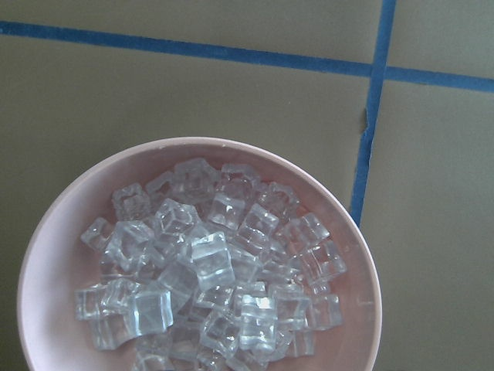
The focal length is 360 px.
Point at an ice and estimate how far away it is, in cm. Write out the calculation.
Pixel: (131, 200)
Edges: (114, 207), (148, 198)
Size in the image = √((148 - 114)² + (207 - 198)²) = 35 px
Actual size ≈ 2.2 cm
Distance from the camera = focal length × actual size / size in the image = 360 × 2.2 / 35 = 22.6 cm
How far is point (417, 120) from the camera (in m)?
0.277
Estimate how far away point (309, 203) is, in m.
0.228
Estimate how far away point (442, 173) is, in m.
0.283
